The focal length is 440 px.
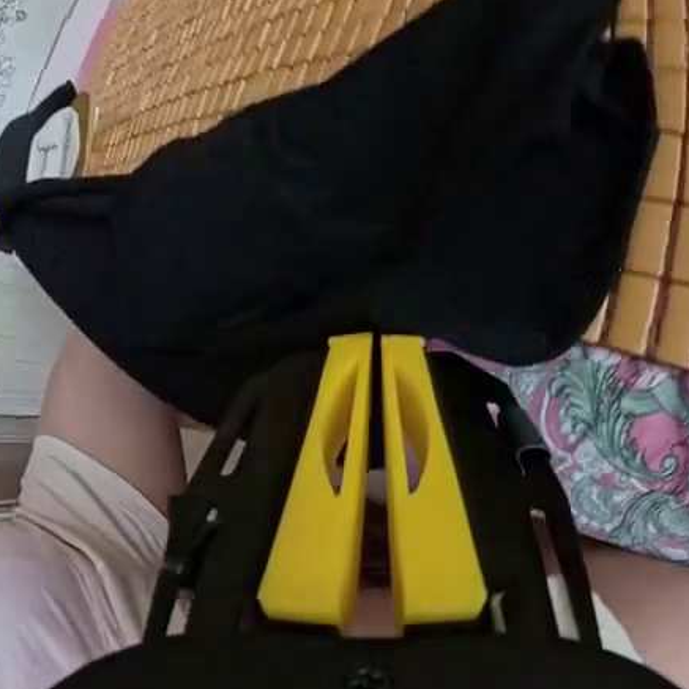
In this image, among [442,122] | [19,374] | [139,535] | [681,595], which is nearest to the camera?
[681,595]

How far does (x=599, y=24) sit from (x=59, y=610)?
524 mm

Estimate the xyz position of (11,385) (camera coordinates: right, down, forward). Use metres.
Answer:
(-1.044, 0.130, 1.171)

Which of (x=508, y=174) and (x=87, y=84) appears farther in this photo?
(x=87, y=84)

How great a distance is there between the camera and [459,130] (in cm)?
23.9

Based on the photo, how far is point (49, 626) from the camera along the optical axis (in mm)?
233

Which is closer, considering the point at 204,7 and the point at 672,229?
the point at 672,229

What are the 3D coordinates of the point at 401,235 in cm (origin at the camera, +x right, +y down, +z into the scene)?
(3.3, -6.4, 25.7)

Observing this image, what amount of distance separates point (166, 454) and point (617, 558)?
1.425 ft

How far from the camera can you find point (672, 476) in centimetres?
17.9

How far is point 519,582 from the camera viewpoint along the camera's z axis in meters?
0.059

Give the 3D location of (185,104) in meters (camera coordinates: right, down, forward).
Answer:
(-0.203, -0.299, 0.493)

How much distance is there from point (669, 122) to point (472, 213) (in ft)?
0.410

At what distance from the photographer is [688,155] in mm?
176

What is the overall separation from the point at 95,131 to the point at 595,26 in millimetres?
853

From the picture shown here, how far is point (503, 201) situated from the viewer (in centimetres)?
22.1

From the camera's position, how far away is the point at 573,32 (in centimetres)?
19.8

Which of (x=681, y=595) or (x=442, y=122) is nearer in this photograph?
(x=681, y=595)

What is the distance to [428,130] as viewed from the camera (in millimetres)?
250

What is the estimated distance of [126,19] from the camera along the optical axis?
77.6 cm

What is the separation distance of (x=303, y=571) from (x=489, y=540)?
0.030m

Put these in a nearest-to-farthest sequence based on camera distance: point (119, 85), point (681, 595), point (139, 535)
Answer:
point (681, 595) → point (139, 535) → point (119, 85)

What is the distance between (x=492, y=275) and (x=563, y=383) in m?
0.070
